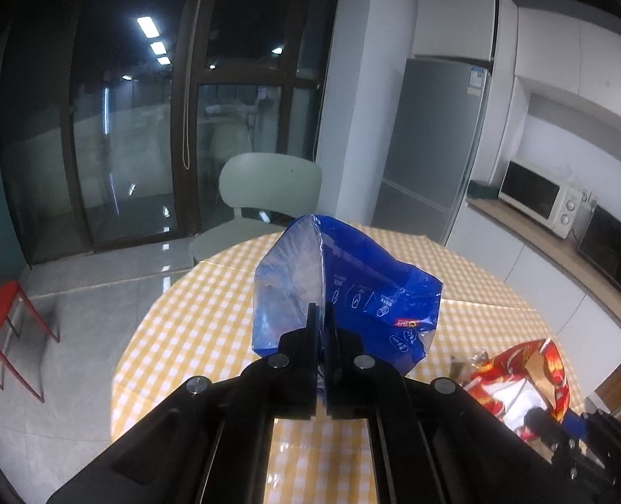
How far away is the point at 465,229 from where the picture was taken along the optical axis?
116.3cm

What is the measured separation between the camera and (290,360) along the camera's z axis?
7.9 centimetres

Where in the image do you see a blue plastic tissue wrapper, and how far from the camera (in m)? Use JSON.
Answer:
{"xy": [370, 304], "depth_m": 0.159}

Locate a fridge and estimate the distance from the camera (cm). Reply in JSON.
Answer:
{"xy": [433, 149], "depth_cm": 112.0}

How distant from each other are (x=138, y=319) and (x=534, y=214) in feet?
6.82

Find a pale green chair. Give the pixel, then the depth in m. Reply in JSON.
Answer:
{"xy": [269, 195], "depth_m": 1.116}

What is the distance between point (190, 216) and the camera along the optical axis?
172.4 centimetres

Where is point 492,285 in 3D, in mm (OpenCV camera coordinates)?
(422, 80, 487)

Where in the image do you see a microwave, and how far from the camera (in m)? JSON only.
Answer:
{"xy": [538, 199], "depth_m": 0.854}

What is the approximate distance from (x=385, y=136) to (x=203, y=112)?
1212 mm

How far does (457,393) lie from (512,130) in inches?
63.36

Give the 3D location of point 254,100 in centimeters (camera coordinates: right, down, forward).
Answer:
(-39.3, -103.7, 151.9)

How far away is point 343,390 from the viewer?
72 millimetres

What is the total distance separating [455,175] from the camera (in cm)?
106.5

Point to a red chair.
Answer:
(0, 304)

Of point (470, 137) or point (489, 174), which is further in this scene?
point (489, 174)

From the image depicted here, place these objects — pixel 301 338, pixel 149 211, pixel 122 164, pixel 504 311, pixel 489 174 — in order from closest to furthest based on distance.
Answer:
pixel 301 338 < pixel 504 311 < pixel 489 174 < pixel 122 164 < pixel 149 211

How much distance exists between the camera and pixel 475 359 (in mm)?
311

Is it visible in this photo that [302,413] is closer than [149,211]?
Yes

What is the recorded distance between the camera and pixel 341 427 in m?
0.23

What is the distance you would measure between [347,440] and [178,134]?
68.89 inches

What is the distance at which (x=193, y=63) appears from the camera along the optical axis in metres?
1.14

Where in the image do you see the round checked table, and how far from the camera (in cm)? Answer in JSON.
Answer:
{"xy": [189, 320], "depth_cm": 33.6}
